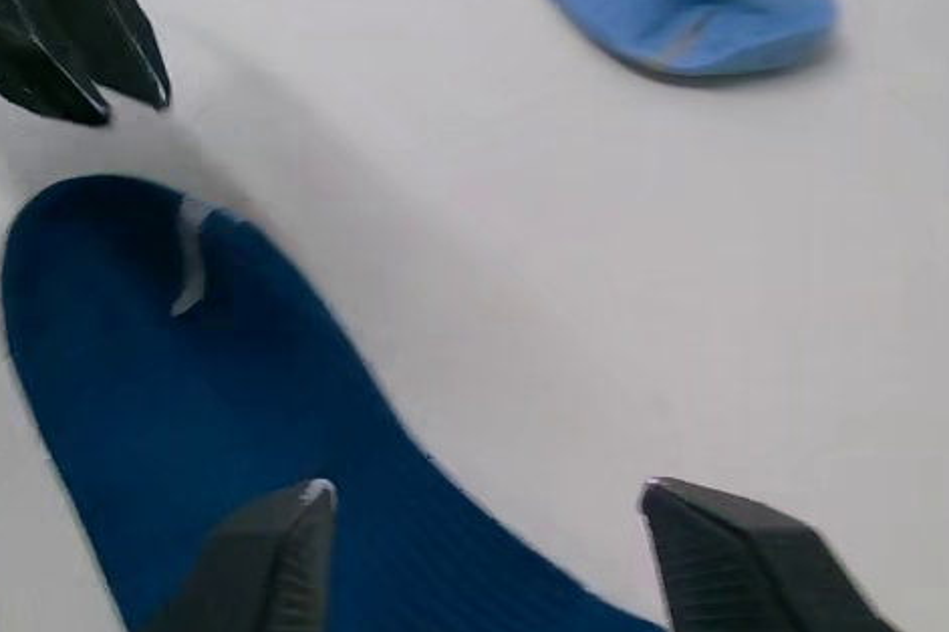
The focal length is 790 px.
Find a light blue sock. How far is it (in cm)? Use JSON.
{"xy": [675, 9], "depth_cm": 28.8}
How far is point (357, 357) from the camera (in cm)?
20.5
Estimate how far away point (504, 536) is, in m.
0.17
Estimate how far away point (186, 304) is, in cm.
22.1
